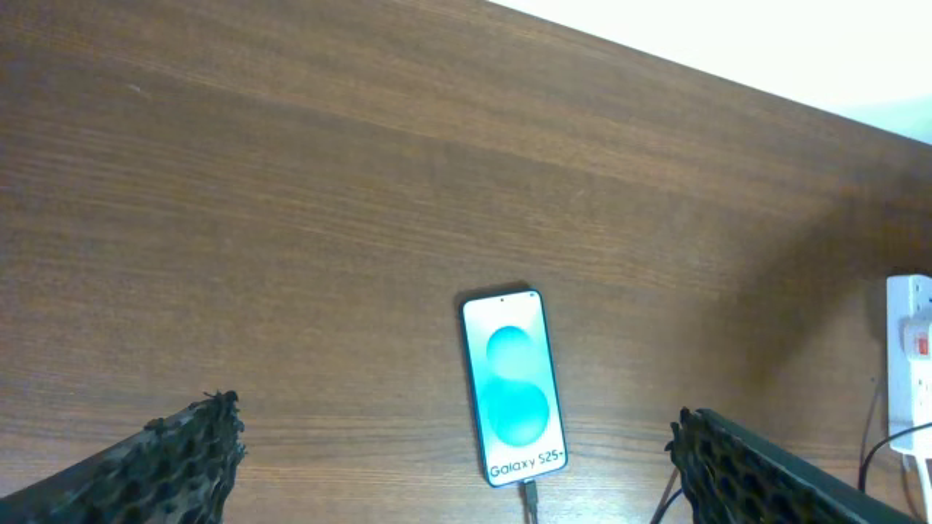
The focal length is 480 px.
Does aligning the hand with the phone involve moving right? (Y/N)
Y

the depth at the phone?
Approx. 40.4 cm

